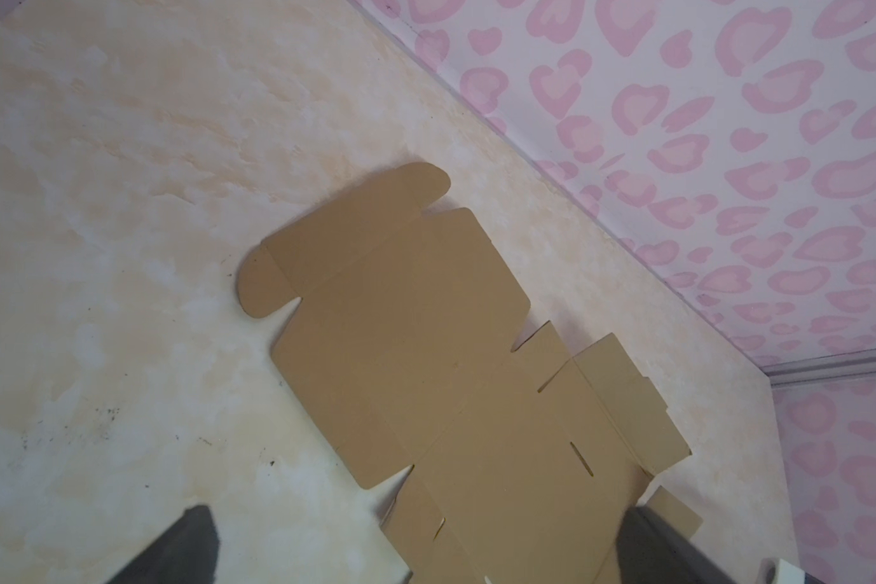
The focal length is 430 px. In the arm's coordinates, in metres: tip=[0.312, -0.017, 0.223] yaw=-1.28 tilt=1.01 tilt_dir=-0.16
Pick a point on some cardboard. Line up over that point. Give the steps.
Cardboard: pixel (536, 436)
Where the gripper would land: (208, 502)
Error right in the image ~ 0.285 m
Error up in the image ~ 0.045 m
Image right, in the arm's axes = (cos(yaw), sin(yaw)) = (cos(-1.28), sin(-1.28)) = (0.287, -0.958)
Image up, in the arm's axes = (-sin(yaw), cos(yaw)) = (0.958, 0.287)
Move = error right * image right + error up * image up = 0.285 * (0.287, -0.958) + 0.045 * (0.958, 0.287) = (0.125, -0.260) m
Goal = tip + move = (0.312, -0.017) + (0.125, -0.260) = (0.437, -0.277) m
Distance to move = sqrt(0.125**2 + (-0.260)**2) = 0.288 m
Lined up already (within 0.02 m)? 0.288 >= 0.02, so no
